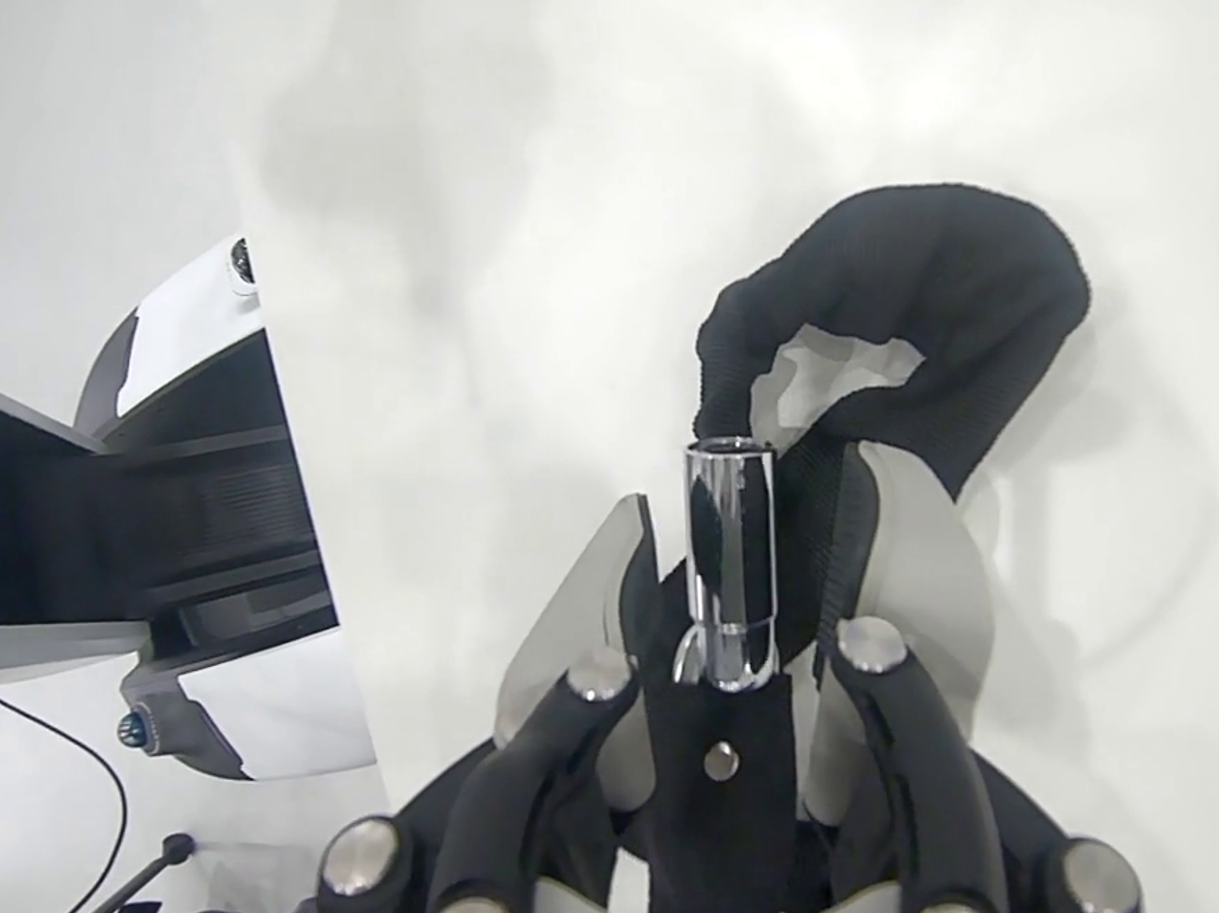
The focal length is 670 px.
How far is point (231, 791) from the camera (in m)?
1.293
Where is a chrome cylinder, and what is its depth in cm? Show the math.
Location: (731, 569)
Edge pixels: (726, 439), (726, 691)
Apparent size = 691 − 439 = 252 px
Actual size ≈ 4.2 cm
Depth = focal length × actual size ÷ apparent size = 670 × 4.2 ÷ 252 = 11.2 cm
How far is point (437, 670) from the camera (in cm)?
20.6
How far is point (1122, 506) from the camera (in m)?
0.141
